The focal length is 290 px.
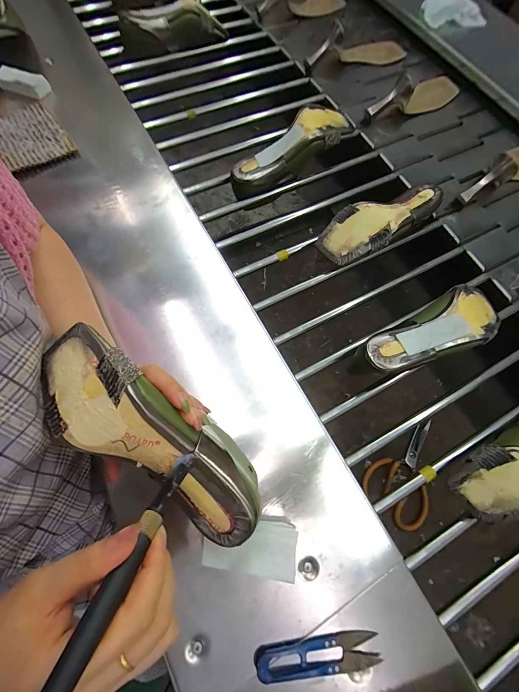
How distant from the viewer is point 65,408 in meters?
0.226

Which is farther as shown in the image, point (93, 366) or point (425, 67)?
point (425, 67)

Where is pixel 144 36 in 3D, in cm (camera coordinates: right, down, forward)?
(-24.2, -65.4, 60.7)

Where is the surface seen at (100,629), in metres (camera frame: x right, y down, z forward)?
(-0.081, 0.145, 0.147)

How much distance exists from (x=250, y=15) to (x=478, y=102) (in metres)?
0.552

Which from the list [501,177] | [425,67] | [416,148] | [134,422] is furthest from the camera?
[425,67]

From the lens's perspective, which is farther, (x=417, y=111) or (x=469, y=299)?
(x=417, y=111)

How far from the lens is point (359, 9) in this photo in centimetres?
69.7

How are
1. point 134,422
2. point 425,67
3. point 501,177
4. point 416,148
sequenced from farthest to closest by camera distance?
point 425,67, point 416,148, point 501,177, point 134,422

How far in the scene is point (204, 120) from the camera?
0.600 meters

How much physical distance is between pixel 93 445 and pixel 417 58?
39.96 inches

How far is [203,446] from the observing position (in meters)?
0.240

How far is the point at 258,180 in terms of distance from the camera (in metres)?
0.492

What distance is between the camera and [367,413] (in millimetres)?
584

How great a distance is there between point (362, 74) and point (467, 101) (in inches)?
9.36

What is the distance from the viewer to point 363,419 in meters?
0.578

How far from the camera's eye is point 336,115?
0.482 meters

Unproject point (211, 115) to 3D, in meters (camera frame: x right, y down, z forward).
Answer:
(-0.102, -0.483, 0.603)

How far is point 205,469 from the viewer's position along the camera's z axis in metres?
0.231

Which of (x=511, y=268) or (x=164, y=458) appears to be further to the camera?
(x=511, y=268)

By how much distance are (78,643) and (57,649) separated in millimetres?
15

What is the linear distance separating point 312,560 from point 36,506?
0.268 metres

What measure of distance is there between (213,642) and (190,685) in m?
0.035
